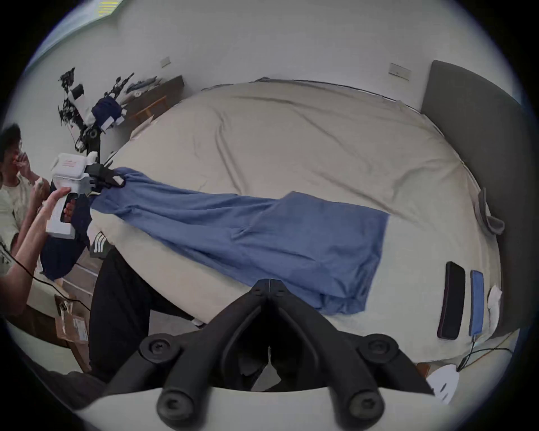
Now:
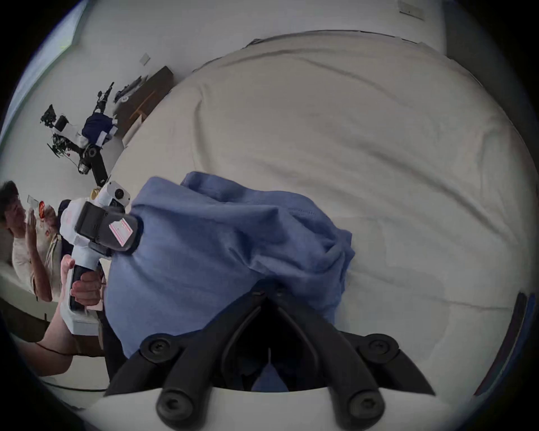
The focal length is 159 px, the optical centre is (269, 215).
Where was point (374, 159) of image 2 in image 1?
[327, 181]
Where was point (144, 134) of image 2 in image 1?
[158, 134]
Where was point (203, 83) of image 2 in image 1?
[220, 109]
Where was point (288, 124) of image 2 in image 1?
[286, 159]
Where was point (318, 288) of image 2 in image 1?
[299, 222]
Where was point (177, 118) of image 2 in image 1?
[199, 131]
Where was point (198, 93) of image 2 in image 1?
[216, 116]
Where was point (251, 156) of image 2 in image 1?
[265, 171]
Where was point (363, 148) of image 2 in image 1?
[323, 176]
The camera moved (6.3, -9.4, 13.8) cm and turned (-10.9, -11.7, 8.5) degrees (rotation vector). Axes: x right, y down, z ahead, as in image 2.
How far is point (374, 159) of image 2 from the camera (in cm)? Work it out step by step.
Match in image 1: (327, 181)
Lens distortion: too large to triangulate
Depth: about 12.9 cm
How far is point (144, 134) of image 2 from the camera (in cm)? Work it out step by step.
Match in image 1: (158, 134)
Lens distortion: too large to triangulate
Depth: about 52.5 cm
